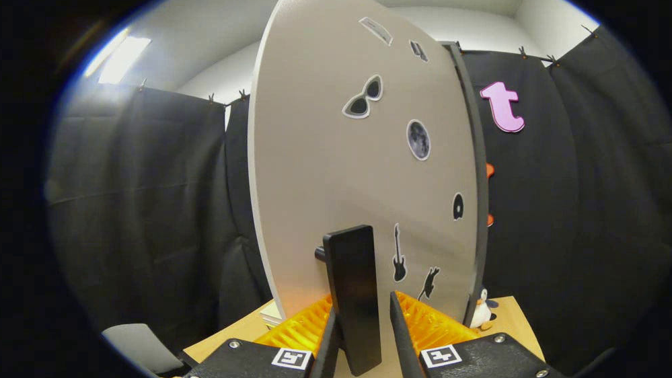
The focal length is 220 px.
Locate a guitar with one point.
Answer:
(399, 272)

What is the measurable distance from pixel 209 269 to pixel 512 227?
5.345ft

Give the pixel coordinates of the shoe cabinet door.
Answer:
(329, 154)

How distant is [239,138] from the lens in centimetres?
136.4

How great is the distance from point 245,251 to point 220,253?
0.540 feet

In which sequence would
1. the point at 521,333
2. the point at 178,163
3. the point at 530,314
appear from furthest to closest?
the point at 178,163, the point at 530,314, the point at 521,333

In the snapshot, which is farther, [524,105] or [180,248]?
[180,248]

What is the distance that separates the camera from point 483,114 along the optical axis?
82.5cm

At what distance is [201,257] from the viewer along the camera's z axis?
1042 millimetres

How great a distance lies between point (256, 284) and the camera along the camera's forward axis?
1.201 metres

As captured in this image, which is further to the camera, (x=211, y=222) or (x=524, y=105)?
(x=211, y=222)

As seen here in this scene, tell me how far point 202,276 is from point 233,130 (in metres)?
1.098

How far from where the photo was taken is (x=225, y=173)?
1359mm

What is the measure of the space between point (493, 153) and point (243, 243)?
1490mm

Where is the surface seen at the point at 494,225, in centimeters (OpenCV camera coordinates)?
(72.5, 18.5, 81.7)

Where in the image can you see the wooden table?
(519, 322)

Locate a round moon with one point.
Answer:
(418, 140)

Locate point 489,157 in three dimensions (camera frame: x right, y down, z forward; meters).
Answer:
(0.692, -0.180, 0.826)

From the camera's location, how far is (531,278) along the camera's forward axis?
684 millimetres

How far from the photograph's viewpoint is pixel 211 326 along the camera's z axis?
35.99 inches

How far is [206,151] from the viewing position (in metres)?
1.279
